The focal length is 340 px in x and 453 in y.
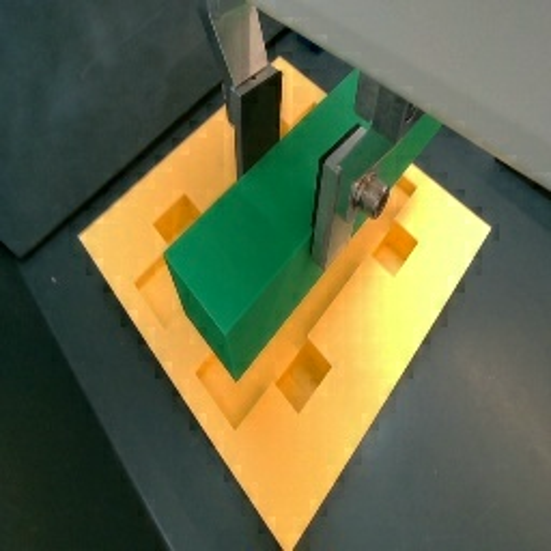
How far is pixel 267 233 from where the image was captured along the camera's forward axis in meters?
0.131

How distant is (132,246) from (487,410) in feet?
0.961

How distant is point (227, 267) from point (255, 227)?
17 millimetres

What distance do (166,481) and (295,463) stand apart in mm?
107

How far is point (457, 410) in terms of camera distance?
0.856 ft

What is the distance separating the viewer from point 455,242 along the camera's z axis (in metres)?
0.254

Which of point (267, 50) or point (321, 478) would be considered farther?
point (267, 50)

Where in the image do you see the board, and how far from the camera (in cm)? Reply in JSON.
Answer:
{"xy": [410, 356], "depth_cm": 22.3}

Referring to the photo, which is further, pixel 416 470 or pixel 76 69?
pixel 76 69

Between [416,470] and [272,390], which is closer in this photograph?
[272,390]

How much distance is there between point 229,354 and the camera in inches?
4.93

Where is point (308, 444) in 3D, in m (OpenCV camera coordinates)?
(0.024, 0.076, 0.205)

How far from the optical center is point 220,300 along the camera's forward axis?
120 millimetres

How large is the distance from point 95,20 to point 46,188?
131 millimetres

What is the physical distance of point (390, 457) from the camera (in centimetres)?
25.0

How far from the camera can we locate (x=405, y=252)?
0.270 m

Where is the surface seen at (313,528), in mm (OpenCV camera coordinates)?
(31, 132, 235)

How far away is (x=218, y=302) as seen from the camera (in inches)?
4.70
